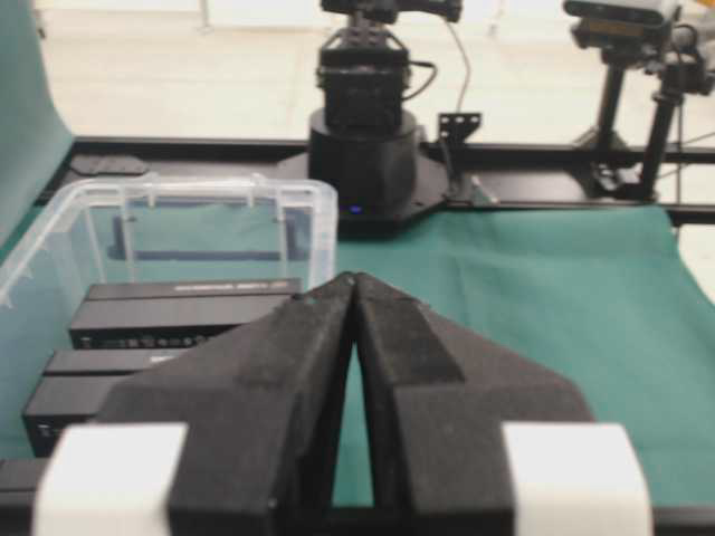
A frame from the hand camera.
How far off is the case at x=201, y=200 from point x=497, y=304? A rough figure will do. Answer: The direct distance between point x=497, y=304 and the case at x=201, y=200 works out to 29cm.
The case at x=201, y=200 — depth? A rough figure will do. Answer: The range from the camera to the case at x=201, y=200 is 52cm.
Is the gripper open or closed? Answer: The gripper is closed, with its fingertips meeting.
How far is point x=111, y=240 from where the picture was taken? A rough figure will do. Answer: The distance from the camera to point x=111, y=240 is 54cm.
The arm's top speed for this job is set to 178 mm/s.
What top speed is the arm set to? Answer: The arm's top speed is set to 178 mm/s.
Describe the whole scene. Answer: A table covered in green cloth has a clear plastic bin on the left with several flat black boxes in it. Behind it stands a black robot-like device on a dark metal frame, with more black equipment at the upper right. Dark gripper fingers with white patches come in from the bottom of the view.
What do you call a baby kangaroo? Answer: A joey
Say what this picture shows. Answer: A gripper's dark fingers reach over a green cloth beside a clear plastic bin holding black boxes, with a black robotic device behind them.
